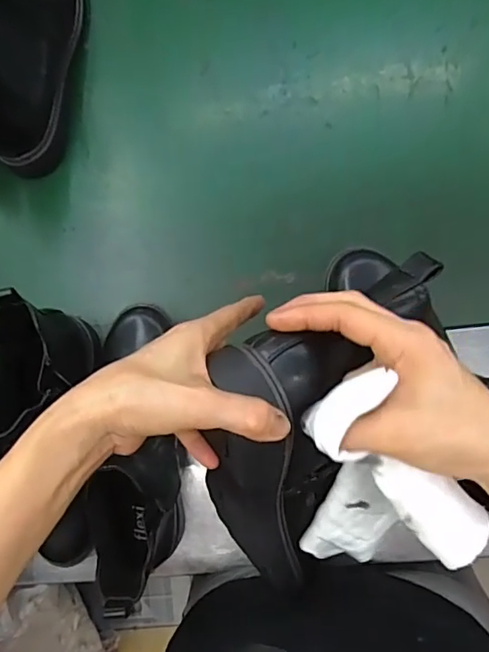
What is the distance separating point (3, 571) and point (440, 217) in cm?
52.9

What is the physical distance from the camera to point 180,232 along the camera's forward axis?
624 mm

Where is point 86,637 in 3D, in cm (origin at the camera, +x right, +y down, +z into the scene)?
(-30.9, 60.8, 90.9)

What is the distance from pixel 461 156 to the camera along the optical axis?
59.7cm

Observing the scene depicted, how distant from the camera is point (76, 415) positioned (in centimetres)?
26.1

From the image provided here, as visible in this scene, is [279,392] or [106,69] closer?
[279,392]

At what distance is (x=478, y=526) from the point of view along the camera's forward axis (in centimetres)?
28.4

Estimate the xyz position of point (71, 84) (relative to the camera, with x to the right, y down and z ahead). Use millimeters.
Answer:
(-191, -255, 624)

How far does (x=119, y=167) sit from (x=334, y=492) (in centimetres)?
44.8

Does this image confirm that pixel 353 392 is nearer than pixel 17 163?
Yes

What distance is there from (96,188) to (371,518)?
0.466 meters

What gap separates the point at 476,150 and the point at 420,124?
0.063m

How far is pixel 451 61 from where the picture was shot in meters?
0.625

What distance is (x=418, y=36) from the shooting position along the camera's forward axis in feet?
2.082

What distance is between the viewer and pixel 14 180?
609 millimetres

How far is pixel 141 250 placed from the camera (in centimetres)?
61.7

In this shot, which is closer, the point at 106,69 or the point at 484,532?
the point at 484,532

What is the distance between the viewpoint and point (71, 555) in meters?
0.494

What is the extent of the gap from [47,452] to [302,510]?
0.190 m

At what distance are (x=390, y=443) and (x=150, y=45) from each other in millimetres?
536

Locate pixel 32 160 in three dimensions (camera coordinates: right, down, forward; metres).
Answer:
(-0.229, -0.169, 0.590)
